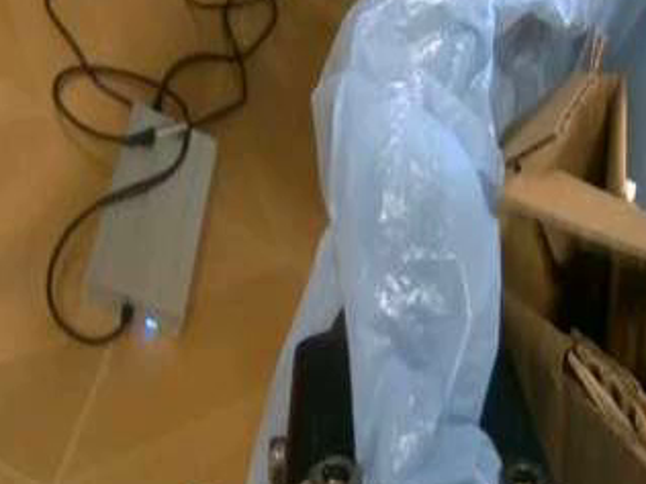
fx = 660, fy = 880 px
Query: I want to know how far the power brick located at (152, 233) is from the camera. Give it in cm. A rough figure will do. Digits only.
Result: 93
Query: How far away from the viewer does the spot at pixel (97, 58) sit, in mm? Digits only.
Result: 1078
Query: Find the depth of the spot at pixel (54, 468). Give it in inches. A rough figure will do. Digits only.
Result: 31
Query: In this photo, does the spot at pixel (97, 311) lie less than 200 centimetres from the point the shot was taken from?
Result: yes
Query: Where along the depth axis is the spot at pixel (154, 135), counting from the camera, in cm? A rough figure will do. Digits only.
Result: 100
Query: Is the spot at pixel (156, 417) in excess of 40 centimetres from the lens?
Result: yes
